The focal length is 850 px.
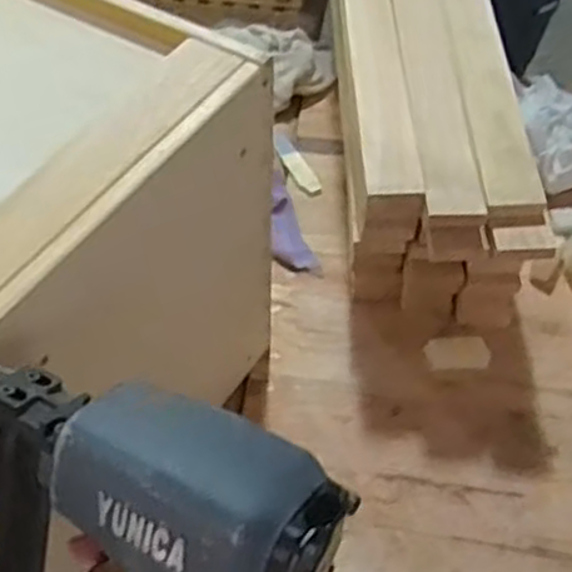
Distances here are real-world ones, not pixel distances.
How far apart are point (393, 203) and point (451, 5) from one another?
0.23 m

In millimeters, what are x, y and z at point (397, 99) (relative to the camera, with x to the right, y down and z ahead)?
(84, -140, 673)

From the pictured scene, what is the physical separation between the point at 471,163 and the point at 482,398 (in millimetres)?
183

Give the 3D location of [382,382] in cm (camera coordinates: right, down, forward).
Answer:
(7.7, 7.8, 67.7)

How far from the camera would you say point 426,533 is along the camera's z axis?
0.59 meters

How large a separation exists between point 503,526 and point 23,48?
45.0cm

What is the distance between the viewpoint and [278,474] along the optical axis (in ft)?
0.98

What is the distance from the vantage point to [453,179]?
2.014 ft

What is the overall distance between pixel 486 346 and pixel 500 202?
13.5cm

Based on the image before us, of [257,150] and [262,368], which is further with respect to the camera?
[262,368]

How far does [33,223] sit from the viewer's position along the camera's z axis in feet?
1.34

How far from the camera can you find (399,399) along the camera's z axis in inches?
26.31

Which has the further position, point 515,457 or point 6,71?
point 515,457

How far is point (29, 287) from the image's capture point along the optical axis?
381mm

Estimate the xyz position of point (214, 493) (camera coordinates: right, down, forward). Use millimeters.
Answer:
(-25, 72, 286)

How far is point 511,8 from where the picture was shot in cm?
111.2

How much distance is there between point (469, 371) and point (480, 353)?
0.65 inches

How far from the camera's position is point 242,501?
285mm

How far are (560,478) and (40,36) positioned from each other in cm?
46.5

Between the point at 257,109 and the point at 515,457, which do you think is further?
the point at 515,457

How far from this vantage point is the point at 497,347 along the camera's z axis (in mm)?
695
